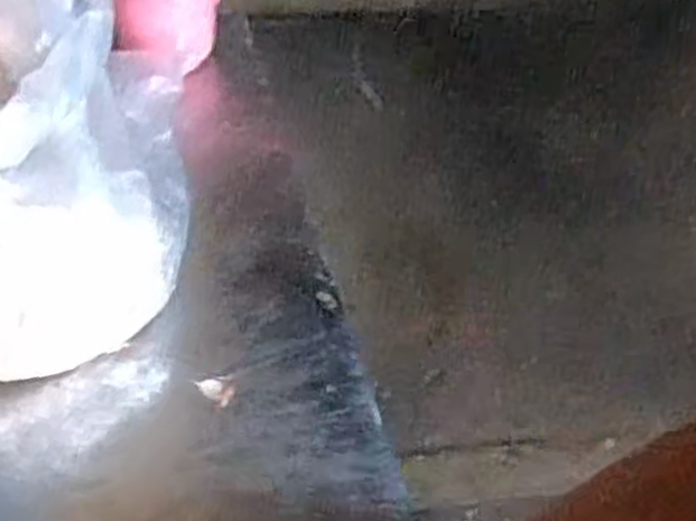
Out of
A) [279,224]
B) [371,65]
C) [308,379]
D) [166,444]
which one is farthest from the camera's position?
[371,65]

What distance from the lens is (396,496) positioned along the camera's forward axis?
24.35 inches

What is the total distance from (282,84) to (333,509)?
777mm

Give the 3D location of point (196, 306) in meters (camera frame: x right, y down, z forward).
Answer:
(-0.133, 0.041, 0.771)

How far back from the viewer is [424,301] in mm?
626

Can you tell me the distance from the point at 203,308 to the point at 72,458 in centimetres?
18.8

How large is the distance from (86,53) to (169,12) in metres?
0.33

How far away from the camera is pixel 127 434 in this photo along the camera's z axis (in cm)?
65.2

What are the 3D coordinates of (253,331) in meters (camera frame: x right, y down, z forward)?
(-0.082, 0.062, 0.762)

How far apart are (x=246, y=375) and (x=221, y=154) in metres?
0.33

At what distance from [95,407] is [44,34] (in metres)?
0.31

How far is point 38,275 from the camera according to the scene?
2.247 ft

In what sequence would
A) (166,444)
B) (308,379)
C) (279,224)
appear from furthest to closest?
(279,224) → (308,379) → (166,444)

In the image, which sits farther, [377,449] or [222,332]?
[222,332]

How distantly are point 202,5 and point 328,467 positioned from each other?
0.64m

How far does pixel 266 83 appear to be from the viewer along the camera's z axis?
125.4cm

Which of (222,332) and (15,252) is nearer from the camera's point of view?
(15,252)

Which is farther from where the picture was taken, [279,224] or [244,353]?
[279,224]

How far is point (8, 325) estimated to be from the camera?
26.41 inches

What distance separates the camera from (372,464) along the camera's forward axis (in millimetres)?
644

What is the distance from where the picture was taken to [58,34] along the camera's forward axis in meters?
0.76

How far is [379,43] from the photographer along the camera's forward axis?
47.42 inches

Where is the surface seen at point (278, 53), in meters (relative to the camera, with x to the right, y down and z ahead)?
(-0.096, -0.273, 1.218)
